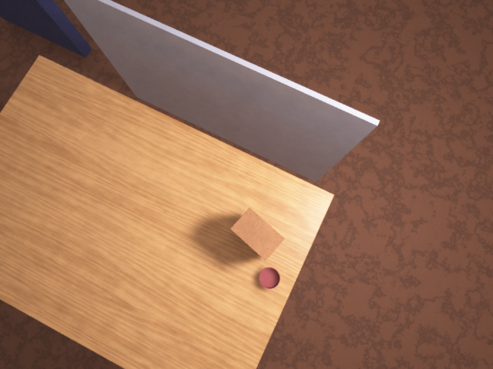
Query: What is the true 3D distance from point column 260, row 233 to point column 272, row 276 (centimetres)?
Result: 25 centimeters
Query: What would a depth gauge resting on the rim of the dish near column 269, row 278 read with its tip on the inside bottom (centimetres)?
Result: 3 centimeters
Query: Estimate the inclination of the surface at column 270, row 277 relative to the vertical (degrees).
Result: 90 deg
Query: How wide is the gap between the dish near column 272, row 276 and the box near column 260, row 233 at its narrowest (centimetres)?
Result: 3 centimeters
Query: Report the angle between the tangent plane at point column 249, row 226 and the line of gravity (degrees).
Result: 90 deg
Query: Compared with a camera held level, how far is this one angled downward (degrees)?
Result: 79 deg
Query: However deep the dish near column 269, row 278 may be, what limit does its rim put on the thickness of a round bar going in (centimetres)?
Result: 7 centimeters
